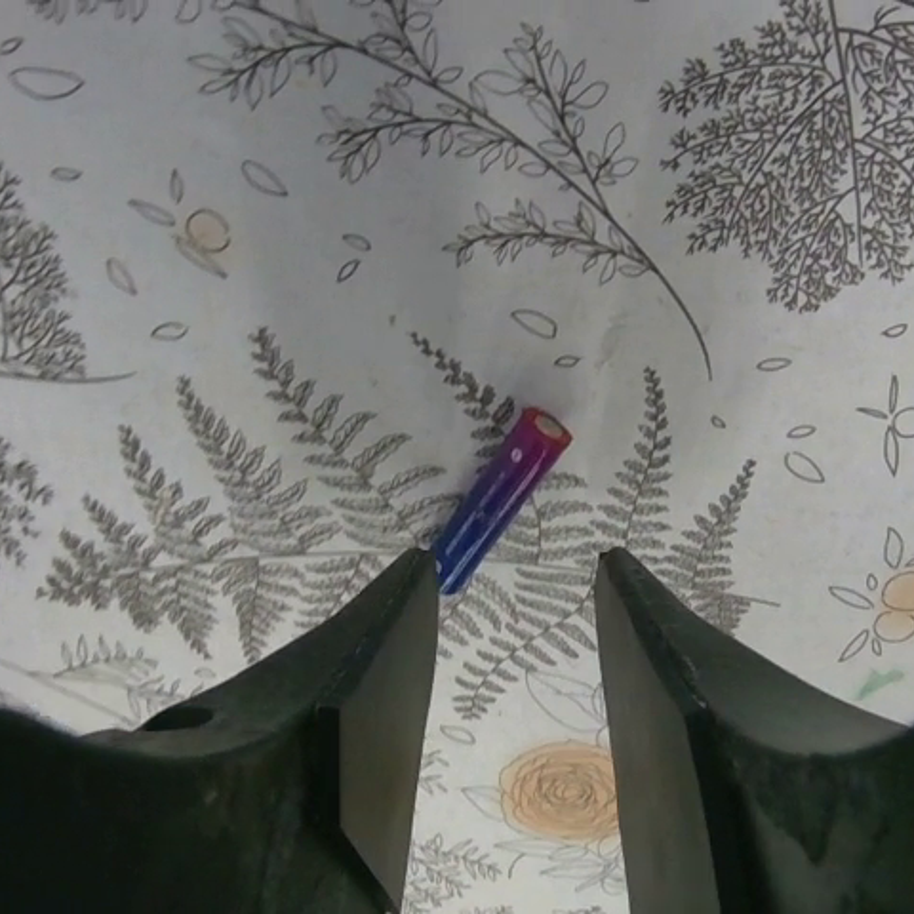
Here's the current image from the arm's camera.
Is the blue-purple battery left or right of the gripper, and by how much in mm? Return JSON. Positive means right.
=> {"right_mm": 4}
